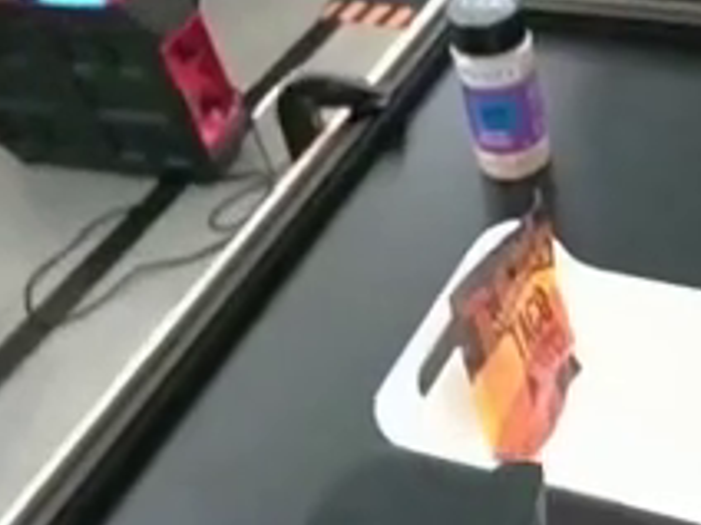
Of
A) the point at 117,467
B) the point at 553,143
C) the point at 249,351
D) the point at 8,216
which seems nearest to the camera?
the point at 117,467

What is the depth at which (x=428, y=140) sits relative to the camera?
28.67 inches

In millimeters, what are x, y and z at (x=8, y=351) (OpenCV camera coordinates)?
(-565, 158, 2043)

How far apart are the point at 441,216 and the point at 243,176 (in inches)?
62.65

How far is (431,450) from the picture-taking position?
1.436 ft

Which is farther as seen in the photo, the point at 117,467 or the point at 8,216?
the point at 8,216

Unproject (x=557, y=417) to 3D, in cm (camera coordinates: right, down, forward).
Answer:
(10.0, 7.6, 51.3)

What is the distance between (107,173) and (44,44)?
12.04 inches

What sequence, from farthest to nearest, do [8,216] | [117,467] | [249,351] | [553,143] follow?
1. [8,216]
2. [553,143]
3. [249,351]
4. [117,467]

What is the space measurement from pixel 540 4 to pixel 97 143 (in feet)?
5.34

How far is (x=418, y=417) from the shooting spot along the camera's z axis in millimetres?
485

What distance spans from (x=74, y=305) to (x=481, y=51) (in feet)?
5.18

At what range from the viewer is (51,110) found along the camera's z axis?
228.4cm

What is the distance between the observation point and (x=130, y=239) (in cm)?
218.6

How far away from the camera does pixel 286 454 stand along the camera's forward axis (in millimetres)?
568

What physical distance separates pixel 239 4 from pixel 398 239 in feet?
7.18

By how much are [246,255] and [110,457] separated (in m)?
0.14

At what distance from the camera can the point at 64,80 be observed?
86.89 inches

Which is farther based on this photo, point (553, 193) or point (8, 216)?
point (8, 216)

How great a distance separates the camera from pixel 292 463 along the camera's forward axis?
56.2cm

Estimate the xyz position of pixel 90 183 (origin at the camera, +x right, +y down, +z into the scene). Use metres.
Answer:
(-0.494, -0.155, 2.352)

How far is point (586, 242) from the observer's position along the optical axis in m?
0.62
